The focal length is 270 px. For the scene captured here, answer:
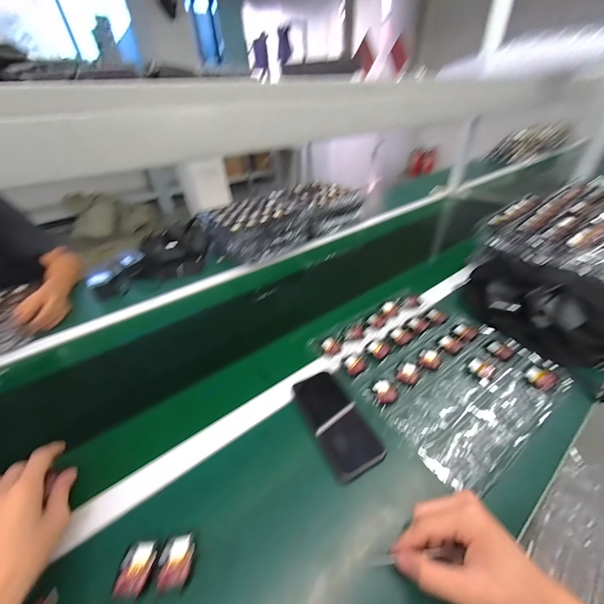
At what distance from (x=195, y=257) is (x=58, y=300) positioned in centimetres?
35.3

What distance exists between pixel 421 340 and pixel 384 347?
8.0 centimetres

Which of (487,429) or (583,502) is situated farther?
(583,502)

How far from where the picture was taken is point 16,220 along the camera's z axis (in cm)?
87.7

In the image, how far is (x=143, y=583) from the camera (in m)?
0.277

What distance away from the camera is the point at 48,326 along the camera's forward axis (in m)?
0.617

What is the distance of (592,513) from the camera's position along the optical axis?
2.635 feet

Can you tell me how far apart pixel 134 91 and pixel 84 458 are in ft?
1.694

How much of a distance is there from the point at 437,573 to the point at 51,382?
0.597 metres

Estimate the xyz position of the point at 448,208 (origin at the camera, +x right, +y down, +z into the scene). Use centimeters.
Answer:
(68.1, -43.7, 124.1)

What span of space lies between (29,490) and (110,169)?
0.359 metres

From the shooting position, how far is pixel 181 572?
0.930 feet

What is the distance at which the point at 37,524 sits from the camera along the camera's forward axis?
0.286m

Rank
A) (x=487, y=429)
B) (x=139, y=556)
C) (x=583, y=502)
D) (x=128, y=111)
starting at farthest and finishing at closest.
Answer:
1. (x=583, y=502)
2. (x=487, y=429)
3. (x=139, y=556)
4. (x=128, y=111)

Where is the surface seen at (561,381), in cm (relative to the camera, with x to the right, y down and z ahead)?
(41.4, 12.7, 42.5)

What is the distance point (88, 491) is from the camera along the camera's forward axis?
406 mm

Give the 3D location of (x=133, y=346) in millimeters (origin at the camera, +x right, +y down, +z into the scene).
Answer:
(-397, 106, 629)

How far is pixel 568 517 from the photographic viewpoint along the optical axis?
32.07 inches

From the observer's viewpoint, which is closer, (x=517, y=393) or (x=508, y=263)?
(x=517, y=393)

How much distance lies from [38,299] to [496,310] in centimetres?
100.6

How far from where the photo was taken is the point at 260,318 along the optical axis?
916 millimetres

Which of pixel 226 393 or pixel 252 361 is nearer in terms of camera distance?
pixel 226 393

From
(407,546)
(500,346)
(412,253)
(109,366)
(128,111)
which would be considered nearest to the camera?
(128,111)
